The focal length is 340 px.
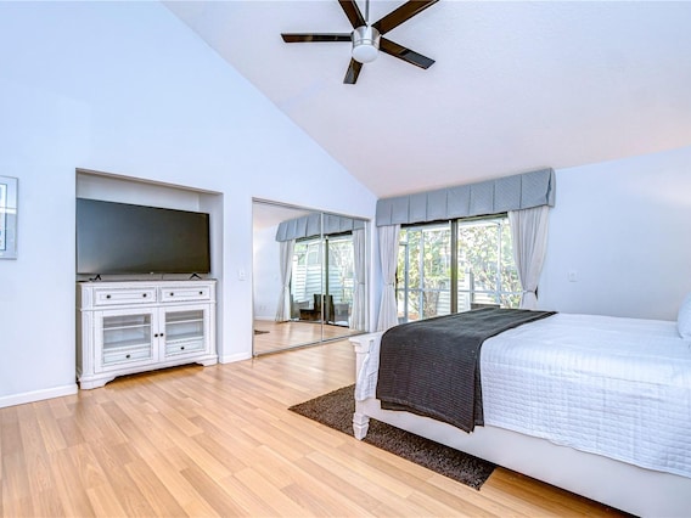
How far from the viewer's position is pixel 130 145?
323cm

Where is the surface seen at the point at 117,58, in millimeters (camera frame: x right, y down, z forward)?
(-2138, -1878, 3173)

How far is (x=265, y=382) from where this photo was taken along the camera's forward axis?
316 centimetres

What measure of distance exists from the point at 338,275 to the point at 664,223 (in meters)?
3.93

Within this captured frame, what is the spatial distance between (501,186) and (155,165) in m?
4.07

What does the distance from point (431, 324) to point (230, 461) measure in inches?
55.3

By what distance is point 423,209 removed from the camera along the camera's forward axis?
17.0 ft

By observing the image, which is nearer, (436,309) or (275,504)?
(275,504)

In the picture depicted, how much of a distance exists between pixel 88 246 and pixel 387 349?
2.94 metres

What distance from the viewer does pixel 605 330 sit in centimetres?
209

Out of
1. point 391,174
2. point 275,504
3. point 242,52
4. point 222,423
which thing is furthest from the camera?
point 391,174

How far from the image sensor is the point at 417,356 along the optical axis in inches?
73.5

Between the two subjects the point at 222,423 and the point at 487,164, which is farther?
the point at 487,164

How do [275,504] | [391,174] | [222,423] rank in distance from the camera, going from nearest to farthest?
[275,504] < [222,423] < [391,174]

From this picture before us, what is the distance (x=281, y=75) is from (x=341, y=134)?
1.03 meters

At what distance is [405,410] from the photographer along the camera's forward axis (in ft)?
6.14

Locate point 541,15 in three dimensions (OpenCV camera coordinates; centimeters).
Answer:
(145, -180, 247)

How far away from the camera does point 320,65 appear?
355 centimetres

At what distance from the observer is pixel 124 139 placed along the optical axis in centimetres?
319

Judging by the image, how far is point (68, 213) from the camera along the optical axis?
2.92 m

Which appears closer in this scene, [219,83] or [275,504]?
[275,504]

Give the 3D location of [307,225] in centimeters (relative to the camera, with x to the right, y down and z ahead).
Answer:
(-55, -48, 487)

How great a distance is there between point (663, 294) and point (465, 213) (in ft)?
7.46
